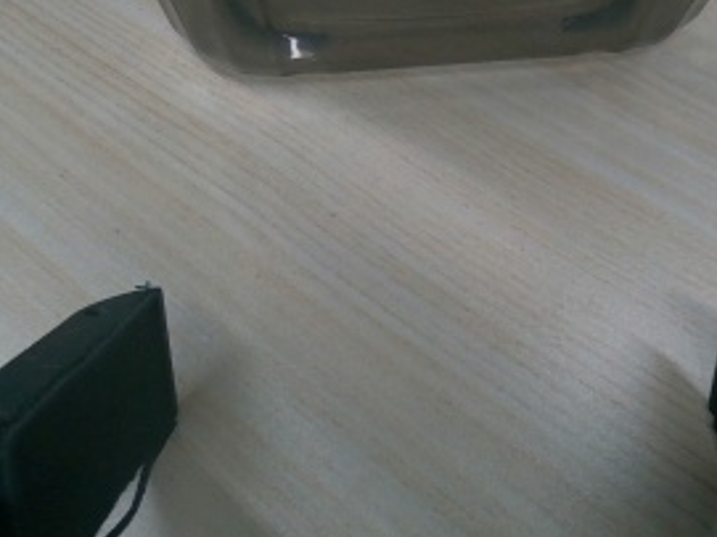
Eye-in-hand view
how far past the table at x=387, y=302 is the spot at pixel x=562, y=80, depth-wise
Roughly is fine. Use a full sentence.
=> Measured from the camera, the spot at pixel x=562, y=80 sits behind the table at x=387, y=302 by 1 inch.
need distance the table at x=387, y=302 to the spot at pixel x=56, y=101
Roughly is fine. Use a full sentence.
=> As the crow flies, the table at x=387, y=302 to the spot at pixel x=56, y=101 is 4 inches.
From the spot at pixel x=562, y=80, how far is the spot at pixel x=300, y=395? Roughly is fine. Use a full sentence.
=> The spot at pixel x=562, y=80 and the spot at pixel x=300, y=395 are 4 inches apart.
Work out how far the spot at pixel x=223, y=514 is from the camera's viewpoint. Roughly is fine. Use a full sentence.
=> From the lens, the spot at pixel x=223, y=514 is about 4 inches away.
Which object lies further away from the lens, the spot at pixel x=617, y=331 or the spot at pixel x=56, y=101? Use a full sentence.
=> Of the spot at pixel x=617, y=331 and the spot at pixel x=56, y=101, the more remote from the camera is the spot at pixel x=56, y=101.
Say the depth of the spot at pixel x=625, y=464. Roughly is fine. Use a full sentence.
=> By my estimate, the spot at pixel x=625, y=464 is 4 inches from the camera.
What's the distance between the spot at pixel x=599, y=130 and the spot at pixel x=625, y=464? Roughly is fine. Use a full sentence.
=> The real-world distance between the spot at pixel x=599, y=130 and the spot at pixel x=625, y=464 is approximately 3 inches.
Compute the depth of the spot at pixel x=300, y=395 in camera coordinates. Roughly is fine. Use a full sentence.
=> Looking through the camera, the spot at pixel x=300, y=395 is about 4 inches away.
